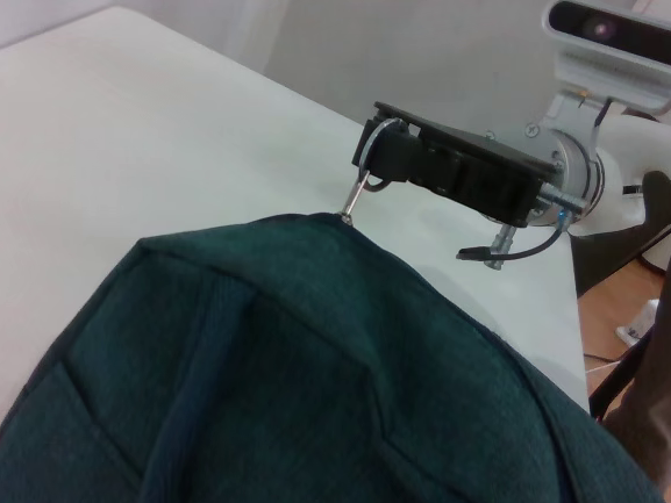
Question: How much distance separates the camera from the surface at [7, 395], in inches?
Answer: I'd estimate 14.8 inches.

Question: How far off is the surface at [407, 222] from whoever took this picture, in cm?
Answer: The camera is 69.3 centimetres from the surface at [407, 222].

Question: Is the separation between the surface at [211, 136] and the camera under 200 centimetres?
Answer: yes

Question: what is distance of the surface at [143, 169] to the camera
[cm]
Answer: Maybe 58.9 centimetres.

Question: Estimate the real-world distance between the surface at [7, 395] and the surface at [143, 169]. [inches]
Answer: Around 10.1 inches.

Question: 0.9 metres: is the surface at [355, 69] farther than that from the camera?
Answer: yes

